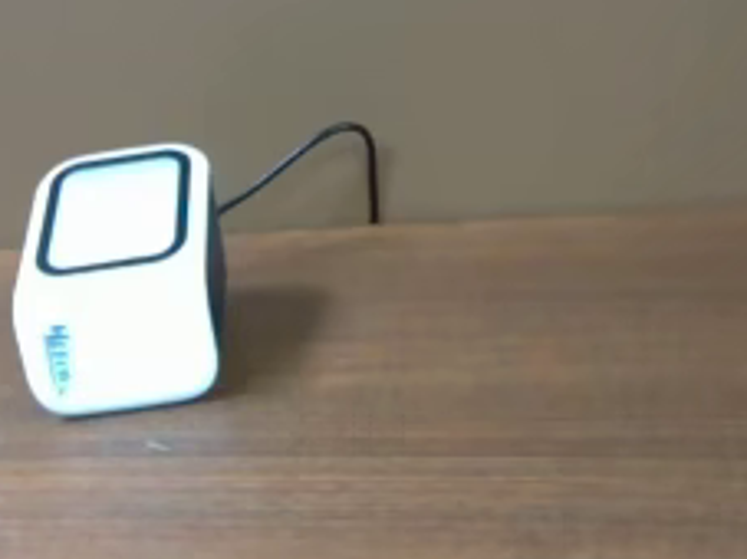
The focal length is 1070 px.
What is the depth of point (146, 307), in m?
0.47
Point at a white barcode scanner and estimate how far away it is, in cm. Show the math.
Location: (116, 304)
Edge pixels: (13, 293), (222, 267)
Size in the image = √((222 - 13)² + (293 - 267)²) = 211 px
Real size ≈ 9.5 cm
Distance = focal length · real size / size in the image = 1070 · 9.5 / 211 = 48.2 cm
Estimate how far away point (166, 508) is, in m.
0.43
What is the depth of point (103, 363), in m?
0.48
